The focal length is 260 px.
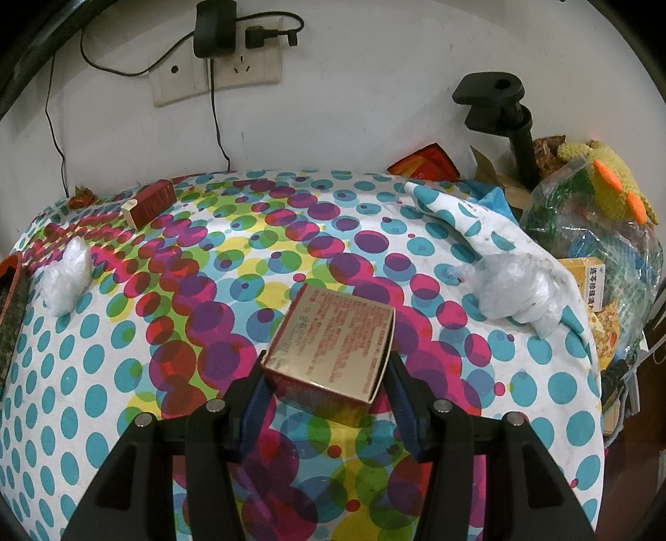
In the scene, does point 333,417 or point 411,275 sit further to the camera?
point 411,275

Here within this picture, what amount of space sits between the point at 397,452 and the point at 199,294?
0.157 metres

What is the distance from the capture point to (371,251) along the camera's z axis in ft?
0.638

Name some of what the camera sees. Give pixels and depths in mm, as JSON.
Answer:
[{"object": "gold box", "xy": [333, 346], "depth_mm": 94}]

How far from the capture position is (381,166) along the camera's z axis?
292 millimetres

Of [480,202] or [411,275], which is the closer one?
[411,275]

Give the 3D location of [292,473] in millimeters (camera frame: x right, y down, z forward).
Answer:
(-17, 86, 94)

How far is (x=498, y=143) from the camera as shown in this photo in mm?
245

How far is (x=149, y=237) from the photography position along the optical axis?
0.206m

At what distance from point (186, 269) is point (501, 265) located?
0.228m

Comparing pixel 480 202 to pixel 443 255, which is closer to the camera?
pixel 443 255

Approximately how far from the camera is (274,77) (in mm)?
204

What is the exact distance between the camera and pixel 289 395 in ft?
0.333

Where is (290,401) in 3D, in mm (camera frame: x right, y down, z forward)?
(-18, 53, 109)

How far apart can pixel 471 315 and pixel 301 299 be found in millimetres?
121

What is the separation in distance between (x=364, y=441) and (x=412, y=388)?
0.046m

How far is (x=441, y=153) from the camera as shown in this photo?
0.257 meters

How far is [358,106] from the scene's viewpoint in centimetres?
23.5
